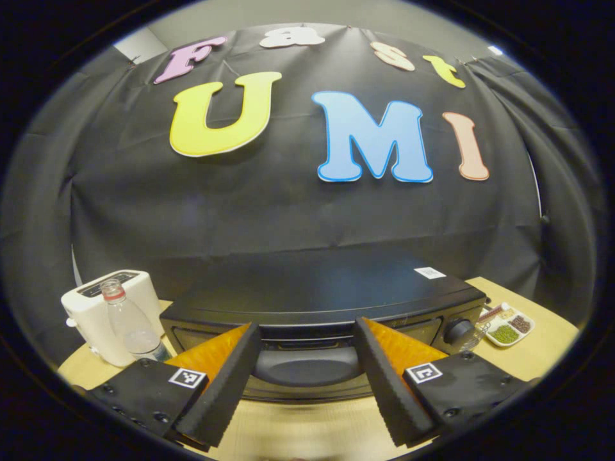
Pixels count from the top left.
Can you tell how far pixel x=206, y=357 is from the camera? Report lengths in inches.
3.3 in
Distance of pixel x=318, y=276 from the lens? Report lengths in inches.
10.1 in
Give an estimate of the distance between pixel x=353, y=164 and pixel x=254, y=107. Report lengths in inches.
12.7 in
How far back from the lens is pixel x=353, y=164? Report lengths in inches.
19.5 in
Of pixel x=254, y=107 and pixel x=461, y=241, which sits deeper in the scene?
pixel x=461, y=241
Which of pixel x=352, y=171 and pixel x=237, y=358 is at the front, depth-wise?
pixel x=237, y=358
